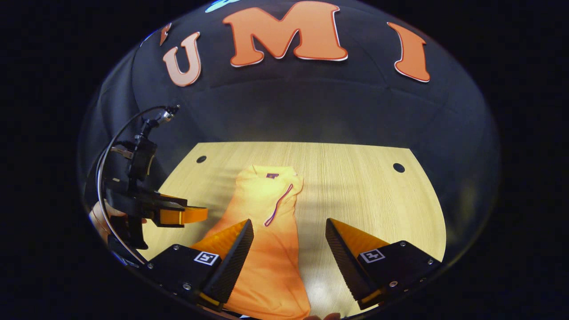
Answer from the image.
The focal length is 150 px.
How much extra distance from the camera does the spot at pixel (338, 110) have compared with the spot at pixel (352, 218)? Answer in inches. Roughly is fine. Format: JSON
Answer: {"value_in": 5}
camera to the spot at pixel (282, 187) distance pls
Answer in inches. Roughly is fine. Format: JSON
Answer: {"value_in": 15}
Estimate the true distance between the spot at pixel (206, 169) and the spot at pixel (352, 218). Answer in inches. Roughly is fine. Format: JSON
Answer: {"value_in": 21}
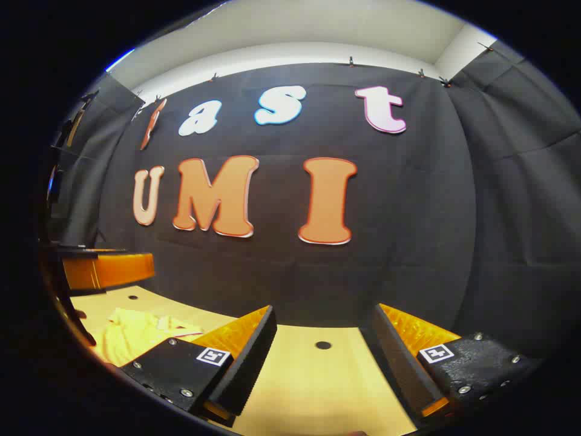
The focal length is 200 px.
How much extra distance from the camera does the spot at pixel (187, 231) have compared with the spot at pixel (407, 163)? Answer in inches. Roughly is fine. Format: JSON
Answer: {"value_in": 5}
camera to the spot at pixel (326, 299) distance pls
Answer in inches. Roughly is fine. Format: JSON
Answer: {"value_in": 23}
Estimate the true distance between the spot at pixel (370, 366) and the spot at pixel (308, 258). Answer in inches. Roughly is fine. Format: JSON
Answer: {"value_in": 16}
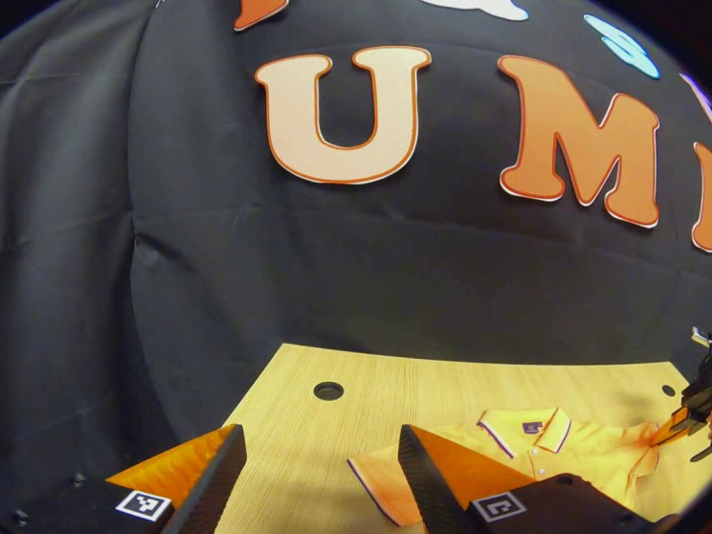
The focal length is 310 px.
How much extra distance from the camera does the spot at pixel (324, 267) have compared with the spot at pixel (364, 122)? Answer in inches. Roughly is fine. Format: JSON
Answer: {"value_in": 5}
camera to the spot at pixel (526, 192) distance pls
Answer in inches. Roughly is fine. Format: JSON
Answer: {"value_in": 18}
Estimate the true distance between the spot at pixel (117, 353) and the spot at pixel (135, 185). Answer in inches. Roughly is fine. Format: JSON
Answer: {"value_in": 16}
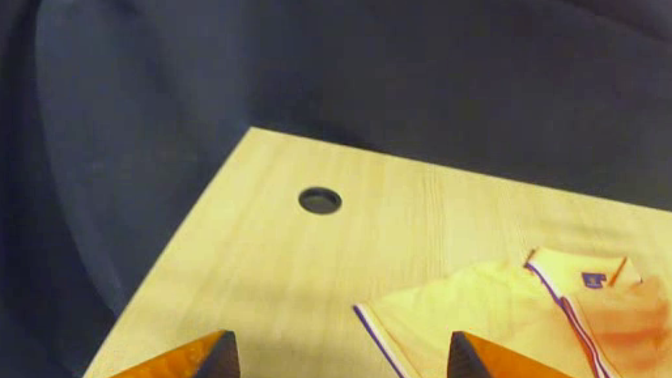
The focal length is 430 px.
How much extra distance from the camera does the spot at pixel (387, 170) have compared with the spot at pixel (565, 12)? Answer in inches. Roughly is fine. Format: JSON
Answer: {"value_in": 7}
camera to the spot at pixel (105, 16) distance pls
Answer in inches. Roughly is fine. Format: JSON
Answer: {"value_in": 18}
Estimate the true distance between the spot at pixel (171, 335) and the spot at pixel (105, 16). Answer in inches. Roughly is fine. Format: JSON
Answer: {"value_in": 18}
